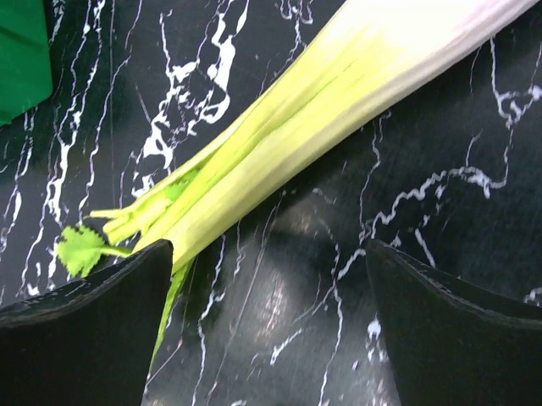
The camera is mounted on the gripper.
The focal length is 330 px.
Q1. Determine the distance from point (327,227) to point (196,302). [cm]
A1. Estimated: 9.6 cm.

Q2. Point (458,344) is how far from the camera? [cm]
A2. It's 7.4 cm away.

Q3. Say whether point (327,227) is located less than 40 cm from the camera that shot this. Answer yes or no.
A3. yes

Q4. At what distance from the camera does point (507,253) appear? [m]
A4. Its depth is about 0.133 m.

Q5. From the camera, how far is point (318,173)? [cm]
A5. Approximately 17.0 cm.

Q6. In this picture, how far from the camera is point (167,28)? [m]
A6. It's roughly 0.219 m from the lens.

